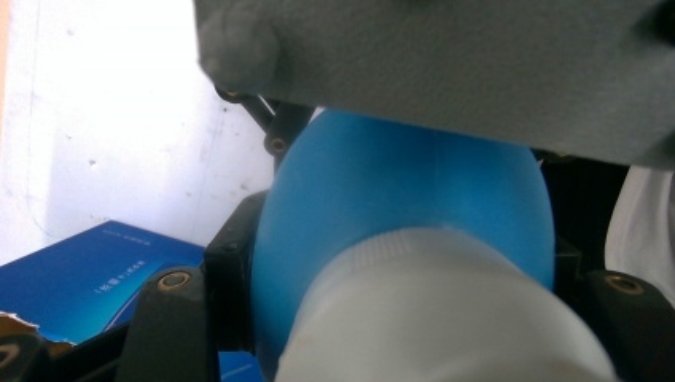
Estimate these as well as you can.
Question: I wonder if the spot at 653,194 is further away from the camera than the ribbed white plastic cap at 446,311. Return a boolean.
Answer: true

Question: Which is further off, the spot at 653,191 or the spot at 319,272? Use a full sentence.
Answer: In terms of distance to the camera, between the spot at 653,191 and the spot at 319,272 the larger belongs to the spot at 653,191.

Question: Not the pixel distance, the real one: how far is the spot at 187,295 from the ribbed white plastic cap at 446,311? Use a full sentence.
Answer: The distance separating the spot at 187,295 and the ribbed white plastic cap at 446,311 is roughly 55 mm.

